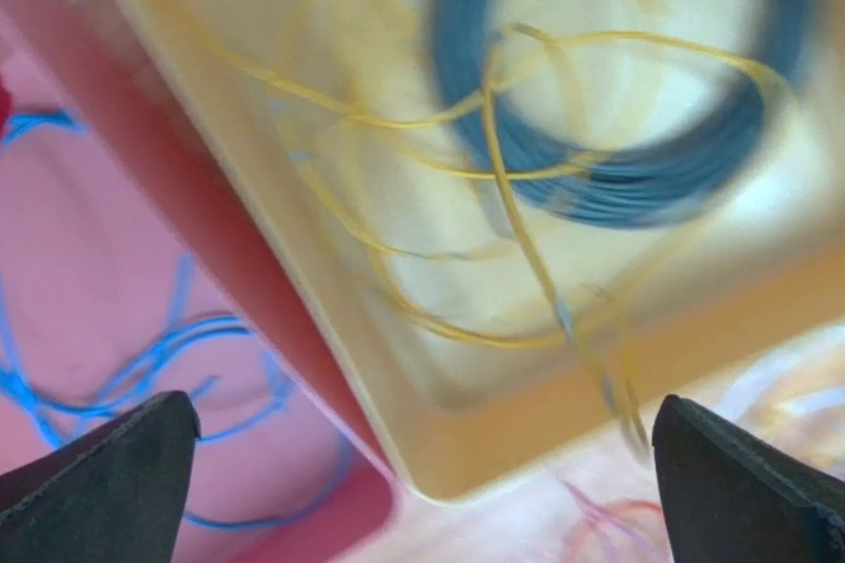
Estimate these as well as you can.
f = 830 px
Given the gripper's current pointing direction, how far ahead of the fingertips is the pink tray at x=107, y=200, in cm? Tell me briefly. Approximately 13.7 centimetres.
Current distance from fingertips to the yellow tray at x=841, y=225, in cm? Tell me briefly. 20.3 centimetres away.
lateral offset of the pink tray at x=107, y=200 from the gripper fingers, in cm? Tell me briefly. From here, 11.4 centimetres left.
